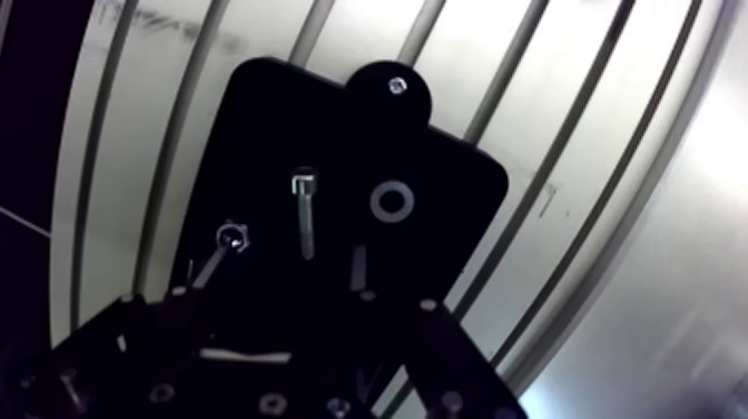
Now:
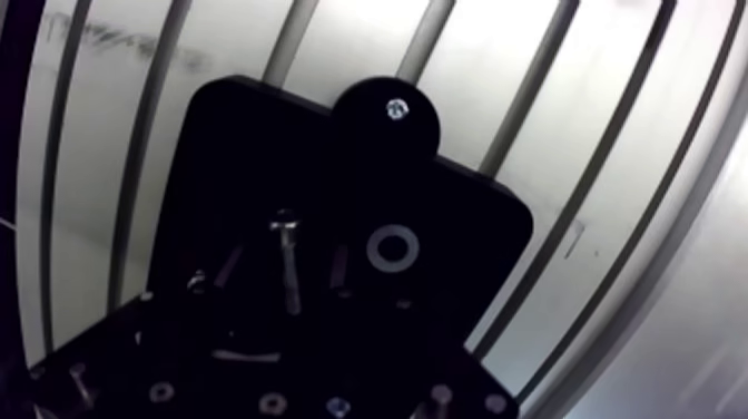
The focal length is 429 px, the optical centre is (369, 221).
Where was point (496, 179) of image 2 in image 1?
[478, 146]
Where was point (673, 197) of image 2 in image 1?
[636, 168]
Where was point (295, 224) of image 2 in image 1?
[312, 177]
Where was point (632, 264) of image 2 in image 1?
[600, 226]
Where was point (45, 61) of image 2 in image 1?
[96, 41]
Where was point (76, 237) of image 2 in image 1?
[114, 196]
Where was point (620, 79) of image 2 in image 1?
[583, 65]
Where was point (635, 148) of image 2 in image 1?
[598, 124]
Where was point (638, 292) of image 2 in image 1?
[607, 252]
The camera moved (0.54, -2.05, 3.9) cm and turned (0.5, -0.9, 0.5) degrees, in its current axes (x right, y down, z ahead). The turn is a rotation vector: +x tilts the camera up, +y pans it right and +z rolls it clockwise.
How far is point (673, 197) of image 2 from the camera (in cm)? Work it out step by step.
Same point in image 1: (636, 168)
Lens distortion: too large to triangulate
Depth by eye ≈ 19.4 cm
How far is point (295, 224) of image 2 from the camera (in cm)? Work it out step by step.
Same point in image 1: (312, 177)
Lens distortion: small
With the camera's turn undone = (312, 177) rotated by (-0.5, 0.9, -0.5) degrees = (319, 181)
Shift in y = 181 − 224 = -43 px
Pixels from centre = 181 − 221 = -40 px
Depth = (focal length × move down − pixels from centre × move ahead) / shift = (429 × (-2.05) − (-40) × 3.9) / (-43) = (-879.45 − (-156)) / (-43) = -723.45 / (-43) = 16.8 cm
